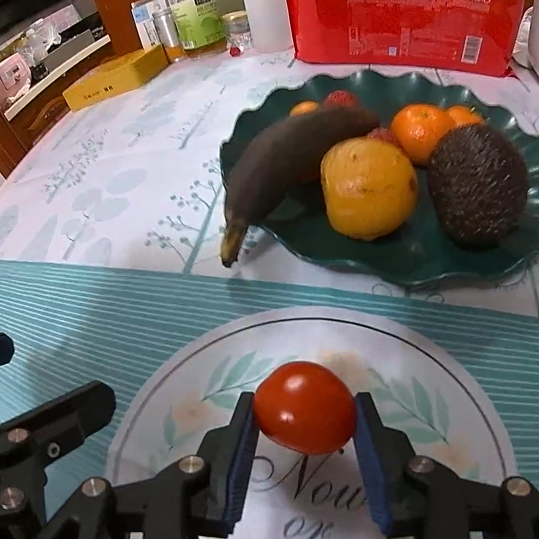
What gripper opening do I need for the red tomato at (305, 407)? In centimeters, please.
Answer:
around 3.6 cm
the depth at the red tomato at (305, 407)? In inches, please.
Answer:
around 4.1 in
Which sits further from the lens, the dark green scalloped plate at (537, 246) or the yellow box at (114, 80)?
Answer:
the yellow box
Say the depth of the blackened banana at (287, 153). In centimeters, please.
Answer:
around 14.9 cm
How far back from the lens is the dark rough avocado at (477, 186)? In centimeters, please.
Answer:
around 13.7 cm
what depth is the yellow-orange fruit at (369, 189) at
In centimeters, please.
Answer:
around 14.3 cm
